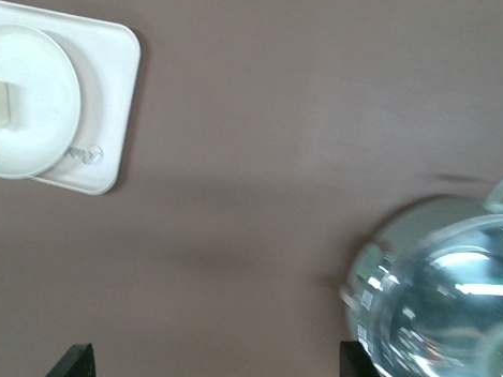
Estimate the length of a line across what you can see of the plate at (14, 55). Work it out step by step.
Real size: about 20.3 cm
Edge pixels: (12, 25), (12, 178)
Size in pixels = 178 - 25 = 153 px
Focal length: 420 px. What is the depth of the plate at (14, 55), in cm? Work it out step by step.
Depth = focal length * real size / size in pixels = 420 * 20.3 / 153 = 55.7 cm
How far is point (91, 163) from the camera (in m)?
0.54
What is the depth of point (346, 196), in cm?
50.3
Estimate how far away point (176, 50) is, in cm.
51.7
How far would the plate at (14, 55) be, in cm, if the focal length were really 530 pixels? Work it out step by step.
Depth = focal length * real size / size in pixels = 530 * 20.3 / 153 = 70.3 cm
